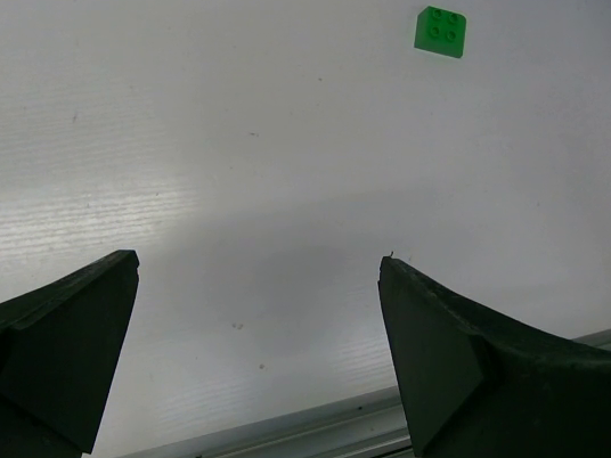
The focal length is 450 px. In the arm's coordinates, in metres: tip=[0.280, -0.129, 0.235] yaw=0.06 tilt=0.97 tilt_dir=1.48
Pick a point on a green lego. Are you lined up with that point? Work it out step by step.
Green lego: pixel (441, 29)
Going straight down, the gripper lands at: (209, 254)
Gap right in the picture ≈ 0.198 m
Gap up in the picture ≈ 0.201 m
Picture right, in the arm's axes = (cos(yaw), sin(yaw)) = (cos(0.06), sin(0.06)) = (0.998, 0.060)
Picture up, in the arm's axes = (-sin(yaw), cos(yaw)) = (-0.060, 0.998)
Move = gap right * picture right + gap up * picture up = 0.198 * (0.998, 0.060) + 0.201 * (-0.060, 0.998) = (0.186, 0.212) m
Goal = tip + move = (0.280, -0.129) + (0.186, 0.212) = (0.466, 0.083) m
Length of the move = sqrt(0.186^2 + 0.212^2) = 0.282 m
Lined up (within 0.02 m)? 0.282 >= 0.02, so no
